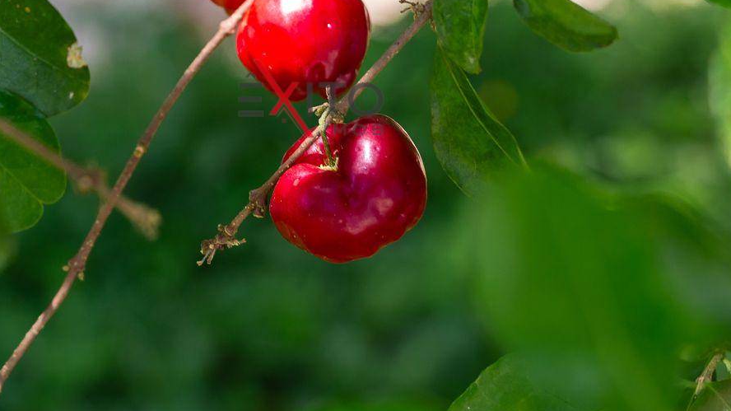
The breadth of the shiny red cherry located at x=351, y=191 is about 0.9 inches.
